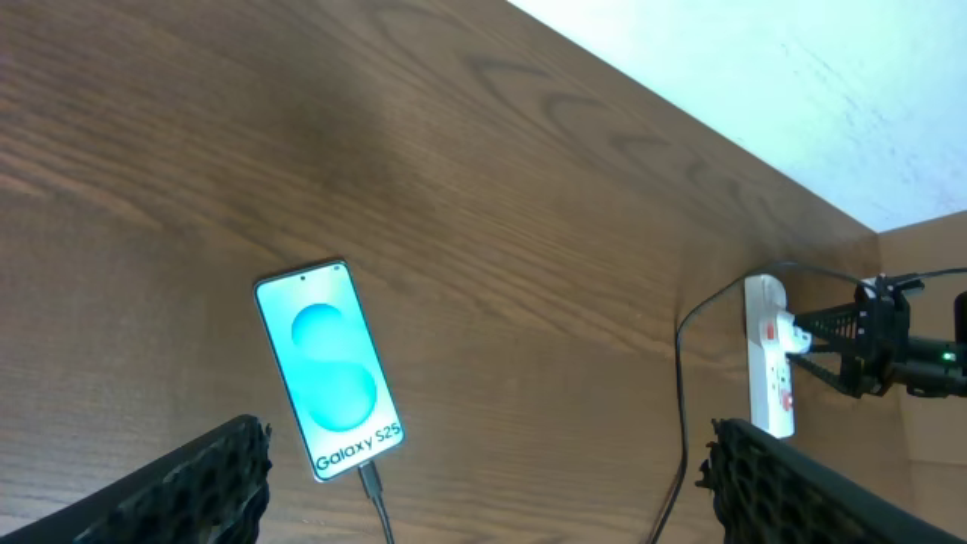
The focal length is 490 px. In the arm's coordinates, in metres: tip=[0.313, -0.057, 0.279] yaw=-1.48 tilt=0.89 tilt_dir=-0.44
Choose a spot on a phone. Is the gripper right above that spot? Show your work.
Phone: at (337, 387)
Where the gripper would land: (258, 421)
Offset right in the picture ≈ 0.049 m
Offset up in the picture ≈ 0.024 m
Picture right, in the arm's axes = (cos(yaw), sin(yaw)) = (cos(-1.48), sin(-1.48)) = (0.091, -0.996)
Picture up, in the arm's axes = (-sin(yaw), cos(yaw)) = (0.996, 0.091)
Move = offset right × picture right + offset up × picture up = 0.049 × (0.091, -0.996) + 0.024 × (0.996, 0.091) = (0.028, -0.047) m
New position = tip + move = (0.313, -0.057) + (0.028, -0.047) = (0.341, -0.104) m
Distance to move = √(0.028² + (-0.047)²) = 0.055 m
Lined up (within 0.02 m)? 0.055 ≥ 0.02, so no
